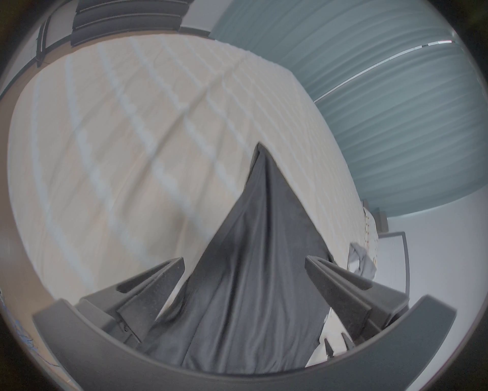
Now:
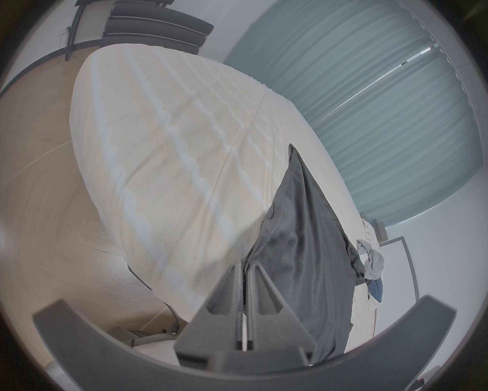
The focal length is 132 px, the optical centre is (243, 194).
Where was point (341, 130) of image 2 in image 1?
[349, 105]
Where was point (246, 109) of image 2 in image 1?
[176, 99]
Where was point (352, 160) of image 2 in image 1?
[359, 141]
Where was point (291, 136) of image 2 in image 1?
[268, 123]
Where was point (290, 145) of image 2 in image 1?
[258, 145]
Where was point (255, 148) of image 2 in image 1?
[164, 182]
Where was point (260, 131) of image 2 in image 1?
[190, 137]
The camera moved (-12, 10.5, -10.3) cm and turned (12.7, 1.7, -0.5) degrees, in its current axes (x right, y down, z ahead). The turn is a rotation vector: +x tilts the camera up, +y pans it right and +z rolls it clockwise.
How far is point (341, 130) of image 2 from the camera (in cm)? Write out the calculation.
Same point in image 1: (349, 105)
Lens distortion: too large to triangulate
Depth ≈ 116.1 cm
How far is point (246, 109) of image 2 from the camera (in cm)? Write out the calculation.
Same point in image 1: (176, 99)
Lens distortion: too large to triangulate
Depth ≈ 30.1 cm
